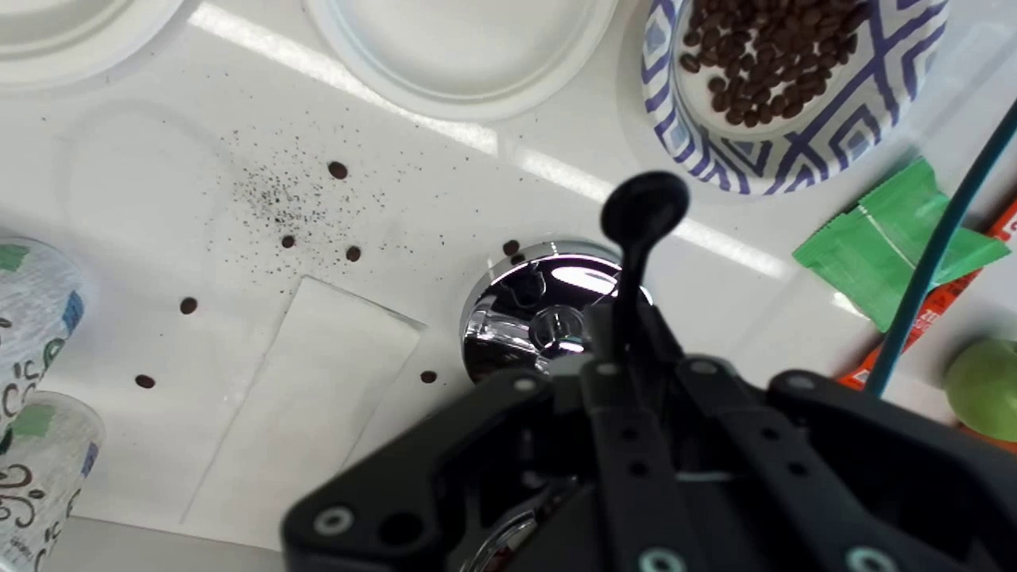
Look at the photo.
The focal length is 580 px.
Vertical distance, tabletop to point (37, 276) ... 0.028 metres.
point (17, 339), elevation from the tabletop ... 0.070 metres.
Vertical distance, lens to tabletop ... 0.316 metres.
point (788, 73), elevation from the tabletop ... 0.000 metres.
